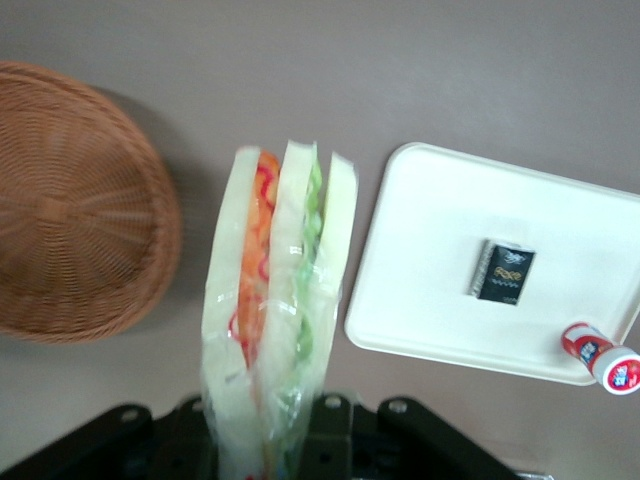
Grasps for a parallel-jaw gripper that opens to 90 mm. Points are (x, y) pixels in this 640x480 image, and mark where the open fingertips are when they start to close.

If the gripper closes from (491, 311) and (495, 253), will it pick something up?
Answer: No

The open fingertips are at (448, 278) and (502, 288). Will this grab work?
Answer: No

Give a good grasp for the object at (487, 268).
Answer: [[473, 239], [533, 266]]

